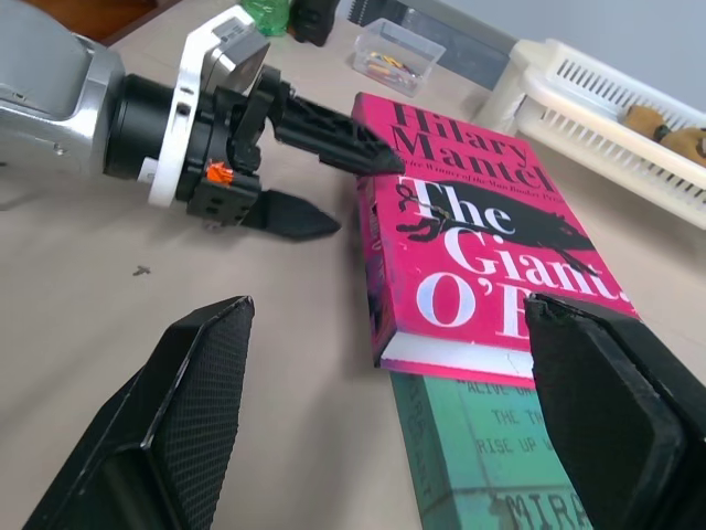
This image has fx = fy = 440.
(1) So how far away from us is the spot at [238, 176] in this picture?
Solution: 8.3 in
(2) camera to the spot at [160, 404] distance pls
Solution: 2.4 in
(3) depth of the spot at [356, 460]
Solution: 7.9 in
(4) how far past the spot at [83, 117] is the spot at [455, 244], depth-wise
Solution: 2.4 in
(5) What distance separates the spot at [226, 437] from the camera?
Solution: 3.2 in
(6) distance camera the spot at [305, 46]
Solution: 20.9 in
